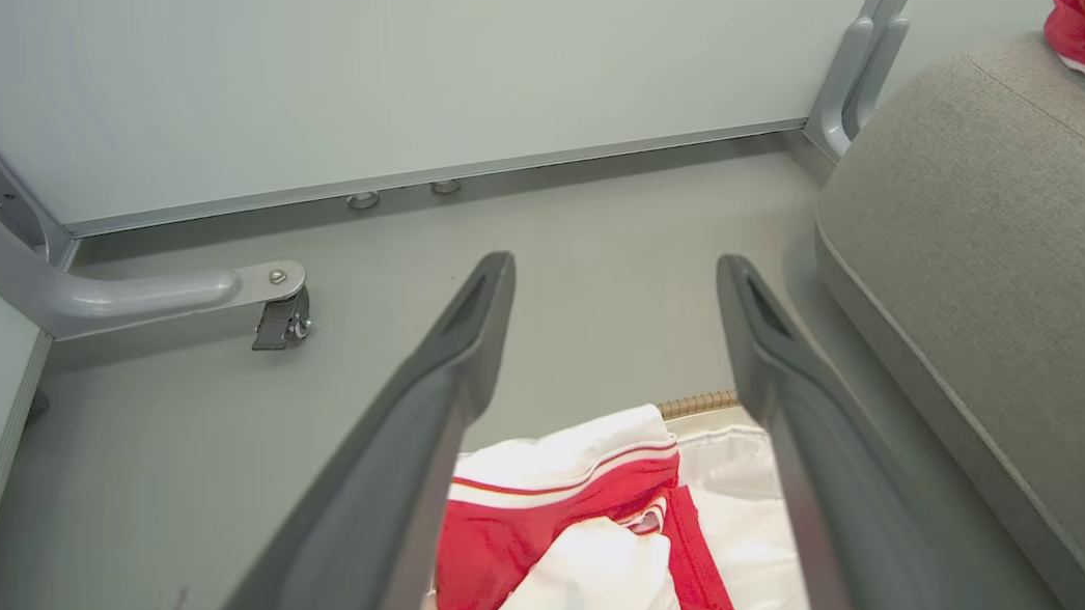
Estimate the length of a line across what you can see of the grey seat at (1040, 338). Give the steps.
True size ≈ 43.9 cm
Edges: (1040, 36), (1040, 575)
Apparent size = 575 - 36 = 539 px
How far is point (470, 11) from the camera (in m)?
0.48
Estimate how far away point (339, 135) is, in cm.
52.6
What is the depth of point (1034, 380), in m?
0.36
